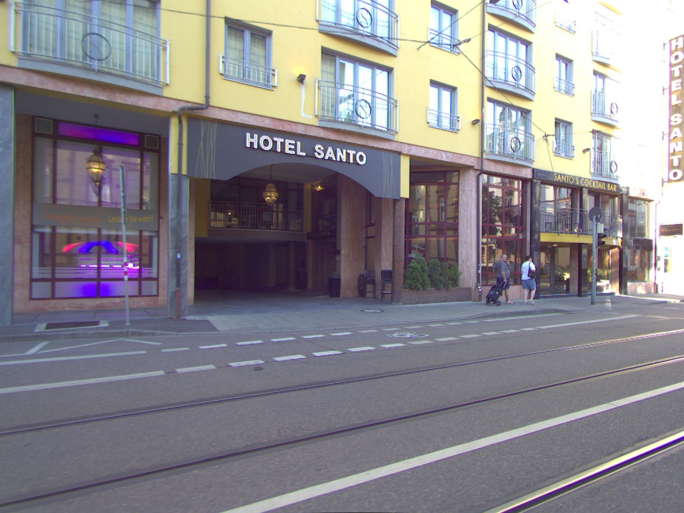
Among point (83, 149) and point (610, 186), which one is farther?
point (610, 186)

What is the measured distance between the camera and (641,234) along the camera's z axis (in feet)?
73.5

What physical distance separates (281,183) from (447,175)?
7401 mm

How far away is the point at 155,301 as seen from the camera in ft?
43.2

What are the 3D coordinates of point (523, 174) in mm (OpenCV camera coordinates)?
(7512, -3246, 17096)

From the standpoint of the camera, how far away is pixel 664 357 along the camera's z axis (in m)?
6.98

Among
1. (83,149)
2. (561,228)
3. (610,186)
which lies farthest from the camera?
(610,186)

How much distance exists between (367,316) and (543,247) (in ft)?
44.3

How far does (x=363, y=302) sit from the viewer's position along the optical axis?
15.5 m

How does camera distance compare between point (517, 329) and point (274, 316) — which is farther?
point (274, 316)

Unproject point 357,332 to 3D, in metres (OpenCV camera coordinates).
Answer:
(0.38, 1.76, 10.13)

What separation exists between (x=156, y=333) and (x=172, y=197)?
10.7ft

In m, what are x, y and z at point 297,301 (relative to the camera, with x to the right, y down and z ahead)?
(-1.68, 1.65, 16.16)

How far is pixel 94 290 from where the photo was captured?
12.4 m

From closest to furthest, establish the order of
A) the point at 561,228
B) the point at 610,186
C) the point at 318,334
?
the point at 318,334 → the point at 561,228 → the point at 610,186

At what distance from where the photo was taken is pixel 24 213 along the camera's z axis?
11.7 m

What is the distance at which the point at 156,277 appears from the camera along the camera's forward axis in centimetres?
1316

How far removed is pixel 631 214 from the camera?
2183 centimetres

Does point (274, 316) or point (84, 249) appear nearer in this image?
point (274, 316)

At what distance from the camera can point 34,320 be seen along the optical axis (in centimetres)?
1155

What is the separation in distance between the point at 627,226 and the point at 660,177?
13.8 feet

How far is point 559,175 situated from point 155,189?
1604 centimetres

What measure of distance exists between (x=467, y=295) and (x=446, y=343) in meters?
7.64
